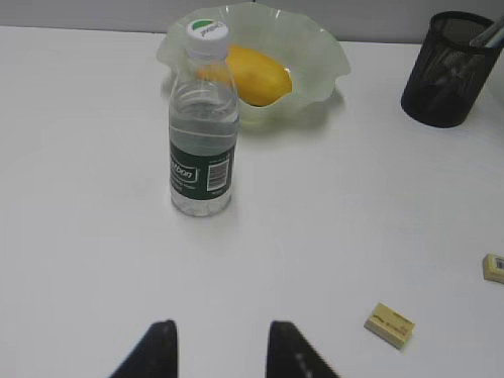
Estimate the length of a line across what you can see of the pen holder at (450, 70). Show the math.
Actual size ≈ 7.4 cm
Opposite edges: (419, 57), (484, 82)
Size in the image = √((484 − 419)² + (82 − 57)²) = 70 px
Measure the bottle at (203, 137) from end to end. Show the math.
Actual size ≈ 17.0 cm
Opposite edges: (203, 20), (203, 215)
Size in the image = 215 − 20 = 195 px
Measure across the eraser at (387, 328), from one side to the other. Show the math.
Actual size ≈ 2.4 cm
Opposite edges: (382, 338), (397, 313)
Size in the image = √((397 − 382)² + (338 − 313)²) = 29 px
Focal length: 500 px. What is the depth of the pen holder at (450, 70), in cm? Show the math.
Distance from the camera = focal length × actual size ÷ size in the image = 500 × 7.4 ÷ 70 = 52.9 cm
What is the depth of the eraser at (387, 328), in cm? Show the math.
Distance from the camera = focal length × actual size ÷ size in the image = 500 × 2.4 ÷ 29 = 41.4 cm
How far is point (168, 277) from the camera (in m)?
0.422
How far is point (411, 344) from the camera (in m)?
0.392
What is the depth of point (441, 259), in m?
0.451
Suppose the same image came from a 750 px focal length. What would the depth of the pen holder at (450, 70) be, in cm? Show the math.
Distance from the camera = focal length × actual size ÷ size in the image = 750 × 7.4 ÷ 70 = 79.3 cm
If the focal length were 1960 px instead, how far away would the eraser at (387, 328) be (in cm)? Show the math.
Distance from the camera = focal length × actual size ÷ size in the image = 1960 × 2.4 ÷ 29 = 162.2 cm
